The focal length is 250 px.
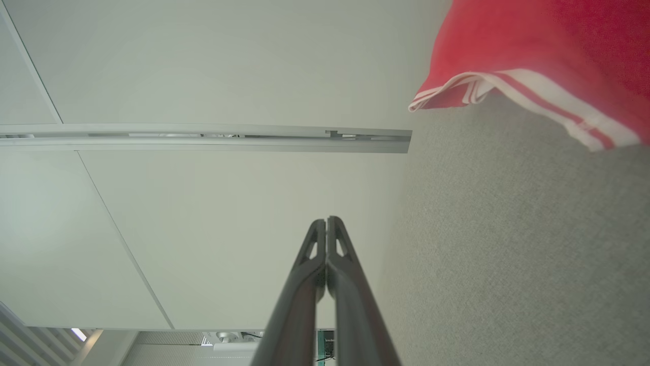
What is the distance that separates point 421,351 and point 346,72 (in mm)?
612

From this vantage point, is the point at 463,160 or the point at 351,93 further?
the point at 351,93

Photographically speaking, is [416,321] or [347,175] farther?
[347,175]

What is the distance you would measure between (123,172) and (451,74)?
2.905ft

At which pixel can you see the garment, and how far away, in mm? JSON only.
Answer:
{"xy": [532, 40], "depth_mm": 129}

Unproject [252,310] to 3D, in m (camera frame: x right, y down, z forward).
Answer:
(-0.322, 0.480, 1.116)

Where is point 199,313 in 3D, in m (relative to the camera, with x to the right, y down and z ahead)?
(-0.562, 0.498, 1.119)

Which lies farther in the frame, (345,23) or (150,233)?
(150,233)

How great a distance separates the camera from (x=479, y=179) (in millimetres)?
240

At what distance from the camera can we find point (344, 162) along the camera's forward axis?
2.486 feet

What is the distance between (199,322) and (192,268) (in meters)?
0.354

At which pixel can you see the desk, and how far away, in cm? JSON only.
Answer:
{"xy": [508, 254], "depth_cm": 20.0}

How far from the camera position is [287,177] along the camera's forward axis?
2.570 feet

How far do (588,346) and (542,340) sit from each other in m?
0.032

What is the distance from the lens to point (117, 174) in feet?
2.410

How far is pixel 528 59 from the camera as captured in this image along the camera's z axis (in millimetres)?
129

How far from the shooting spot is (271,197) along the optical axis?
0.820 m

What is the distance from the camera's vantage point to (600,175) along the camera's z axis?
0.136 metres

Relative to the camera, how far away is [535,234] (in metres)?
0.176
